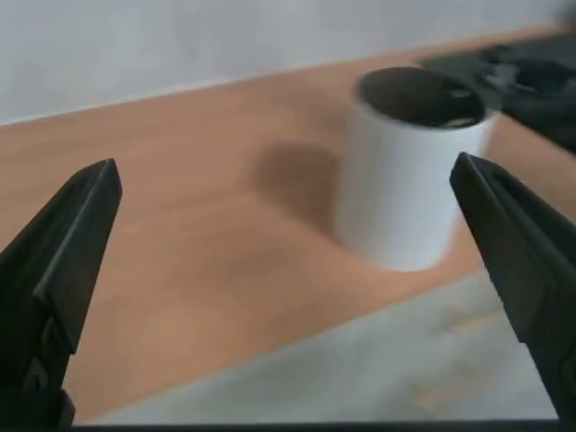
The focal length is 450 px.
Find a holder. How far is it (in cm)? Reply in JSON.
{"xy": [409, 164], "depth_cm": 45.7}
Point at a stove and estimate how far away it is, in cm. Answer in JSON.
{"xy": [564, 75], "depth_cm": 96.8}
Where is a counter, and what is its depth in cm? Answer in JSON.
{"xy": [176, 242], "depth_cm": 58.2}
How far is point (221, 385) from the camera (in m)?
0.504
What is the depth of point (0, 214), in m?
0.615
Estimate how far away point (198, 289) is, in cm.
52.6
